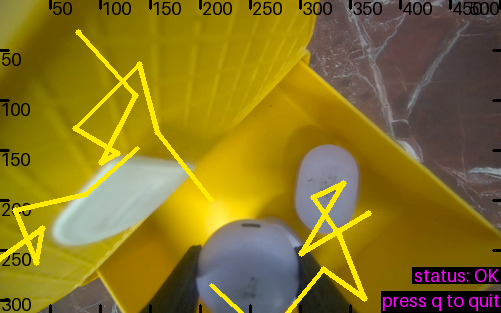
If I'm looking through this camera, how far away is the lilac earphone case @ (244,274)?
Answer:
about 8 cm
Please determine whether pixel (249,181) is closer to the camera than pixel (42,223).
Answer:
no
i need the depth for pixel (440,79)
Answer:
about 20 cm
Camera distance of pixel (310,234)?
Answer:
about 15 cm
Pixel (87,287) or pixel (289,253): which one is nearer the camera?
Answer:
pixel (289,253)
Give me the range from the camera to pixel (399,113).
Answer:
about 21 cm
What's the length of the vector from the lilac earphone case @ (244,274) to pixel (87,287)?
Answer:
about 37 cm
